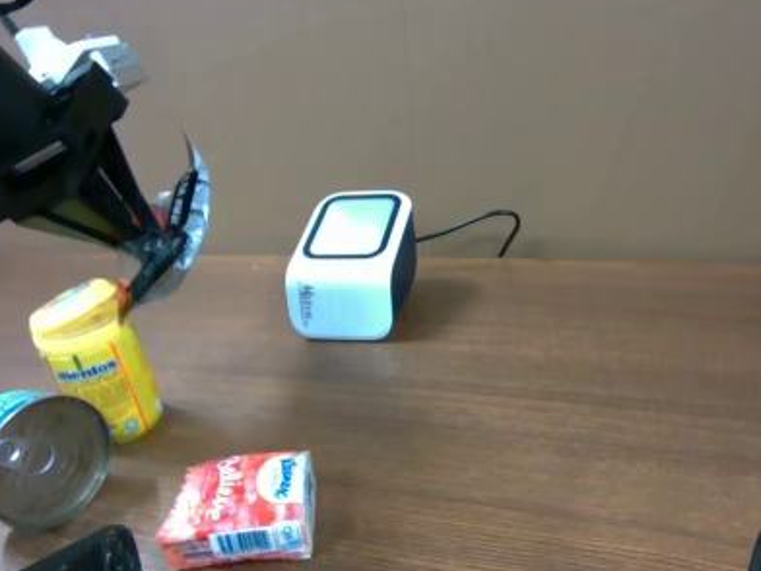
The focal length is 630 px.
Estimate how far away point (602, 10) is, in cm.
51.8
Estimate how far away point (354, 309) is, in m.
0.504
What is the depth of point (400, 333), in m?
0.520
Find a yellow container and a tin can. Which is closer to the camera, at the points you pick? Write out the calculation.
Yellow container: pixel (86, 340), depth ≈ 38.1 cm
Tin can: pixel (30, 443), depth ≈ 33.8 cm
Depths: 33.8 < 38.1
Closer: tin can
